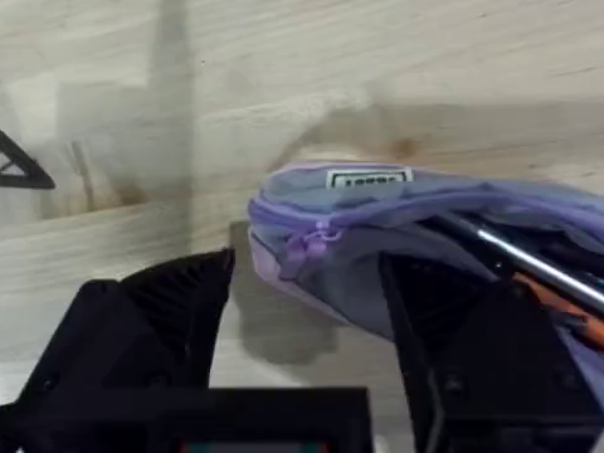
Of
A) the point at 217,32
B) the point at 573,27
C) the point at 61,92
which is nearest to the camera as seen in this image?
the point at 573,27

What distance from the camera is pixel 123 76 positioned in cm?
28.2

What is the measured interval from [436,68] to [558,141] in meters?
0.07

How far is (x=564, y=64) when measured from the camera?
240 mm

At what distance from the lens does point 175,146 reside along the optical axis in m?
0.28

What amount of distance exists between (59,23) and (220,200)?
15.2 cm

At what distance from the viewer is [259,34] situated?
26.5cm

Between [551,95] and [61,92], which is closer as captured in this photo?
[551,95]

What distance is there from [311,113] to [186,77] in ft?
0.26

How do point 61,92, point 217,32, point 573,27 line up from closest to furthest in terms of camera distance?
1. point 573,27
2. point 217,32
3. point 61,92

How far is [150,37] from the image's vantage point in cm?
27.6

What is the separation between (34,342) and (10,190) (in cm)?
10.4

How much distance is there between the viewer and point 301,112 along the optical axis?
26.5 centimetres

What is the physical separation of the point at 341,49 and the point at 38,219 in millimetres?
222

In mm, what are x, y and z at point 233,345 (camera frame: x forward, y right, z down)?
(287, -43, 74)

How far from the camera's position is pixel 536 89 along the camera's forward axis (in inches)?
9.58

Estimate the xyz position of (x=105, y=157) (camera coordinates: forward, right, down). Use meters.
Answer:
(0.290, -0.124, -0.043)

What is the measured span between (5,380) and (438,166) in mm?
321

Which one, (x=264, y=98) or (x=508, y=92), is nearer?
(x=508, y=92)

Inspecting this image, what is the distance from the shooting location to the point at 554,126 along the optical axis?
0.799ft

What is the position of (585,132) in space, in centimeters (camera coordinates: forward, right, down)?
(24.1, 14.9, -4.9)

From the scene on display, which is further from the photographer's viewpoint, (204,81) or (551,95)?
(204,81)

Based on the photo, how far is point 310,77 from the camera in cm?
26.2
